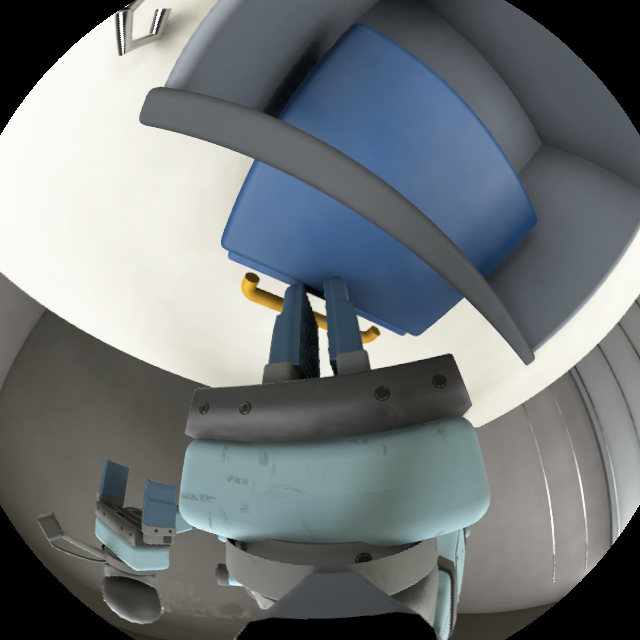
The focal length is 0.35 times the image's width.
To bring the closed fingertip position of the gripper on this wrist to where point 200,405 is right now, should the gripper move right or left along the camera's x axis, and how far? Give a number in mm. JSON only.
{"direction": "left", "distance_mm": 44}

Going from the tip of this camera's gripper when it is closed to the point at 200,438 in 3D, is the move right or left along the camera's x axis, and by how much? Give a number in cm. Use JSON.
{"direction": "left", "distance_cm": 4.3}

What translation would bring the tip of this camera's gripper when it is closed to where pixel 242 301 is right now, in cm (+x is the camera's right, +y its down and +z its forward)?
(-7.7, -1.0, 7.9)

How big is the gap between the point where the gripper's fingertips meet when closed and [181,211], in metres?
0.136

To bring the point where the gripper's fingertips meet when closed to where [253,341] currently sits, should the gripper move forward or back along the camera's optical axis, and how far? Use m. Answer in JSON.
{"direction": "forward", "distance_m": 0.124}

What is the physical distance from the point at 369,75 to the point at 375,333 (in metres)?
0.161

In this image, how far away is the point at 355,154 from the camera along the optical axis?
7.2cm

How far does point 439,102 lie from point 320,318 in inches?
5.74

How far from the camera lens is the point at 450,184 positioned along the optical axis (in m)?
0.078

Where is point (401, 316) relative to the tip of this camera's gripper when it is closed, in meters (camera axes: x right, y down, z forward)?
(0.053, 0.006, 0.009)

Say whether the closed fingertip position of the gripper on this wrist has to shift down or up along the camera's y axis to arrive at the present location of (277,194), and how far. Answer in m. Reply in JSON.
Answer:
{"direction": "up", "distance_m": 0.045}

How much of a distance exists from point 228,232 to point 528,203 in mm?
169

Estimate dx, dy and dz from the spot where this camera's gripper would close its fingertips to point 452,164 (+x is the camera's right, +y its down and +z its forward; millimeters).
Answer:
(59, -61, -61)

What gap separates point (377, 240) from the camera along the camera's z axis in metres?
0.101

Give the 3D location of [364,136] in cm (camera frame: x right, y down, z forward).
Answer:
(1.8, -7.3, 6.6)

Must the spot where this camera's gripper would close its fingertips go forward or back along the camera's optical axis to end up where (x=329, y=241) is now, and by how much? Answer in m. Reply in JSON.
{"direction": "back", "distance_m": 0.029}

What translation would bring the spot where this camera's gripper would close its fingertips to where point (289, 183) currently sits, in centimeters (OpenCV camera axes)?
(-1.3, -4.9, -5.0)

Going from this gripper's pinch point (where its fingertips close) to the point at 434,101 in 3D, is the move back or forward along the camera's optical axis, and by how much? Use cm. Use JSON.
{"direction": "back", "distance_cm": 8.1}

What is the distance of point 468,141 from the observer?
6.1 centimetres

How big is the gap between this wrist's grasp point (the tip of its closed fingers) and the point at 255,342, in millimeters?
152
